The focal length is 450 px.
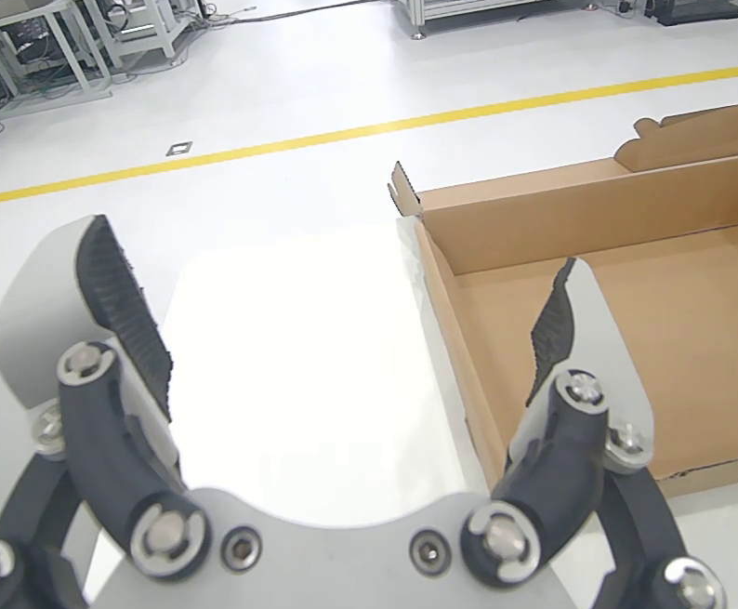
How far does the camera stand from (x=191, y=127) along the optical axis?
2.25 metres

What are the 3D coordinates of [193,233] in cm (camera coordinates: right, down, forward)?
(-66.8, -26.5, 163.4)

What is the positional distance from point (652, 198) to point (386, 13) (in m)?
3.47

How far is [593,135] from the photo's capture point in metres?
1.75

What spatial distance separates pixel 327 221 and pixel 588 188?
1.27m

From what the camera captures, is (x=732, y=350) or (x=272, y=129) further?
(x=272, y=129)

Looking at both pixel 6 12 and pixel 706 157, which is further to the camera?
pixel 6 12

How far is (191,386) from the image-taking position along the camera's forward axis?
36.8 centimetres

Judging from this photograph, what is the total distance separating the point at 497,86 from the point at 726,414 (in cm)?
219.6

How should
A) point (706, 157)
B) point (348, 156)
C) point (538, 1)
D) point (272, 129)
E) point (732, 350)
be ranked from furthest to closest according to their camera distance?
1. point (538, 1)
2. point (272, 129)
3. point (348, 156)
4. point (706, 157)
5. point (732, 350)

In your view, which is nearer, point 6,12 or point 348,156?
point 348,156

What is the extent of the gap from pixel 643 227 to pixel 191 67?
3420 mm

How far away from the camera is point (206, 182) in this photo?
1.86m

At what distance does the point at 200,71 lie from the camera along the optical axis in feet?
9.43

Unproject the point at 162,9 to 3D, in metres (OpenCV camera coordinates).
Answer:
(-1.611, -2.283, 3.032)

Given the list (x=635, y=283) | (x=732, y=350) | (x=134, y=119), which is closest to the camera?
(x=732, y=350)

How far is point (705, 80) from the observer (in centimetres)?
192.1

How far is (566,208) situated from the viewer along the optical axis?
1.279 feet

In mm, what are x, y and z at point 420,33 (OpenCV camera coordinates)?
(349, -1766, 2706)

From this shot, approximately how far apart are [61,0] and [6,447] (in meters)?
3.42

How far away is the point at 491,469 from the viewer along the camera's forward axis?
0.797 feet

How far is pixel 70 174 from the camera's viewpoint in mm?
2073

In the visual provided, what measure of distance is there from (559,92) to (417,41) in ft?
3.52
